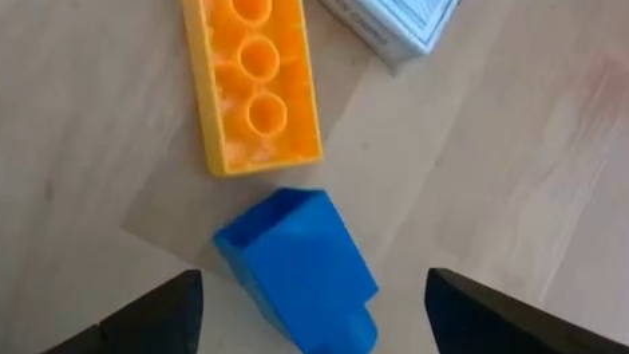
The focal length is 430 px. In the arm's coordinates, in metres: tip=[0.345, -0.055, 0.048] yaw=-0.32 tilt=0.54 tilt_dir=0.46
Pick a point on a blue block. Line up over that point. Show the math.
Blue block: pixel (301, 279)
Where the gripper would land: (287, 278)
Offset right in the image ≈ 0.005 m
Offset up in the image ≈ 0.000 m
Image right, in the arm's axes = (cos(yaw), sin(yaw)) = (cos(-0.32), sin(-0.32)) = (0.949, -0.315)
Image up, in the arm's axes = (-sin(yaw), cos(yaw)) = (0.315, 0.949)
Move = offset right × image right + offset up × image up = 0.005 × (0.949, -0.315) + 0.000 × (0.315, 0.949) = (0.005, -0.002) m
New position = tip + move = (0.345, -0.055) + (0.005, -0.002) = (0.350, -0.057) m
Length of the move = √(0.005² + (-0.002)²) = 0.005 m
Lined up before moving (within 0.02 m)? 0.005 < 0.02, so yes
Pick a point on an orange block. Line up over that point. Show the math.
Orange block: pixel (248, 67)
Where the gripper would land: (287, 278)
Offset right in the image ≈ -0.009 m
Offset up in the image ≈ 0.061 m
Image right, in the arm's axes = (cos(yaw), sin(yaw)) = (cos(-0.32), sin(-0.32)) = (0.949, -0.315)
Image up, in the arm's axes = (-sin(yaw), cos(yaw)) = (0.315, 0.949)
Move = offset right × image right + offset up × image up = -0.009 × (0.949, -0.315) + 0.061 × (0.315, 0.949) = (0.011, 0.061) m
New position = tip + move = (0.345, -0.055) + (0.011, 0.061) = (0.356, 0.006) m
Length of the move = √(0.011² + 0.061²) = 0.062 m
Lined up before moving (within 0.02 m)? 0.062 ≥ 0.02, so no
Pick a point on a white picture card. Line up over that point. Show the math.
White picture card: pixel (396, 0)
Where the gripper would land: (287, 278)
Offset right in the image ≈ 0.044 m
Offset up in the image ≈ 0.092 m
Image right, in the arm's axes = (cos(yaw), sin(yaw)) = (cos(-0.32), sin(-0.32)) = (0.949, -0.315)
Image up, in the arm's axes = (-sin(yaw), cos(yaw)) = (0.315, 0.949)
Move = offset right × image right + offset up × image up = 0.044 × (0.949, -0.315) + 0.092 × (0.315, 0.949) = (0.071, 0.073) m
New position = tip + move = (0.345, -0.055) + (0.071, 0.073) = (0.416, 0.018) m
Length of the move = √(0.071² + 0.073²) = 0.102 m
Lined up before moving (within 0.02 m)? 0.102 ≥ 0.02, so no
